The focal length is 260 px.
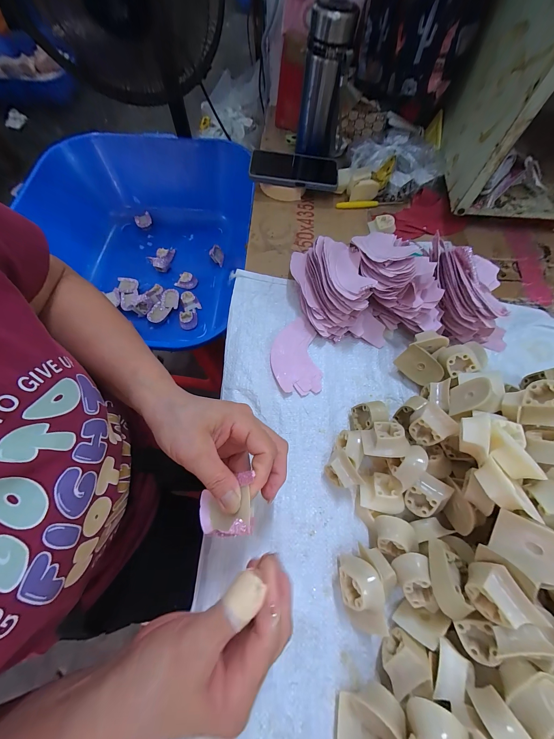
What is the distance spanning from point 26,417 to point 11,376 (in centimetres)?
2.6

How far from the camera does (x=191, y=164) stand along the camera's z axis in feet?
2.34

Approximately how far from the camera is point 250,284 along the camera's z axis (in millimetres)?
425

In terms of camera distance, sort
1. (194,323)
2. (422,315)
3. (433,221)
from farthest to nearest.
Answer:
(194,323)
(433,221)
(422,315)

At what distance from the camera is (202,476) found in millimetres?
204

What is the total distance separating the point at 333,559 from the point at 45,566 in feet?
0.86

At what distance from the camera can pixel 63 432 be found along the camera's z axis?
0.18 meters

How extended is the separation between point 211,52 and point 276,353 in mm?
558

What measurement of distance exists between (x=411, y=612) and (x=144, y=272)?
2.831ft

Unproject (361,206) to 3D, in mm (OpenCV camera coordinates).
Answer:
(163, -313, 504)

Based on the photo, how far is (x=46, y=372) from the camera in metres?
0.18

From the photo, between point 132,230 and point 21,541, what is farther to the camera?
point 132,230

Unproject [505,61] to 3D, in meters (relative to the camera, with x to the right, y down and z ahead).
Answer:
(0.305, -0.411, 0.349)

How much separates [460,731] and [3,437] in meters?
0.37

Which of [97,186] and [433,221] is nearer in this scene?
[433,221]

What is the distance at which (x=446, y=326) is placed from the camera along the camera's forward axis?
14.50 inches

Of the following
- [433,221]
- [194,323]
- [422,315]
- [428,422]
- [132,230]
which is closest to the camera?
[428,422]

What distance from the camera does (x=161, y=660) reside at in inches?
6.16

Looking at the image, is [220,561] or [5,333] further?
[220,561]

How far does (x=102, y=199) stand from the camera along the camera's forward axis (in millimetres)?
718

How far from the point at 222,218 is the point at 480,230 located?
63.4 centimetres

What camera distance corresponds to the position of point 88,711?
0.497ft

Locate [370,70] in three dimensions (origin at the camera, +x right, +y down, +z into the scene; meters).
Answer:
(0.163, -0.522, 0.458)
